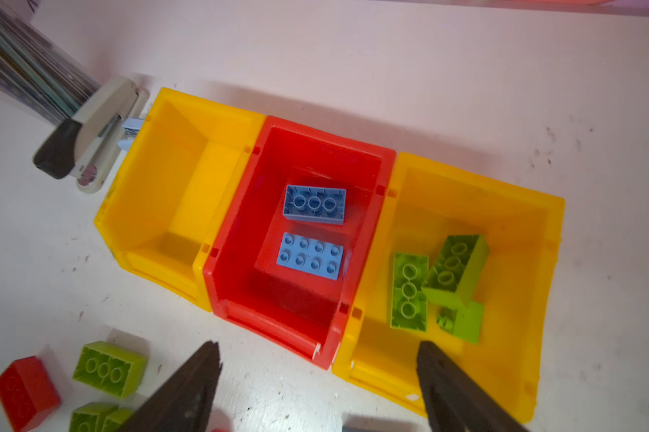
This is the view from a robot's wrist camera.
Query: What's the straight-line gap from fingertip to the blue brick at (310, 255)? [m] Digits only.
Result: 0.149
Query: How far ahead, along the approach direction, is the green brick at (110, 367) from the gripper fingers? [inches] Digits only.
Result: 3.9
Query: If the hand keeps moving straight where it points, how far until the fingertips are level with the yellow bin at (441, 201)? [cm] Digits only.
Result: 14.4
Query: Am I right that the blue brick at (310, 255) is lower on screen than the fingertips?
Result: no
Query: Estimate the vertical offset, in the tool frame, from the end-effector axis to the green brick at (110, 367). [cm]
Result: down: 15.8
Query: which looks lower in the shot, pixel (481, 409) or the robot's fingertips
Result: pixel (481, 409)
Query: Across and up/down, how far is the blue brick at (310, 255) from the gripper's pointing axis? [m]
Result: left: 0.003 and down: 0.055
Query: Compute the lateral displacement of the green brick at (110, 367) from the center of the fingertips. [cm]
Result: left: 21.2
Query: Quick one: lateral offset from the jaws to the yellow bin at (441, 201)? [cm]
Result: right: 11.8
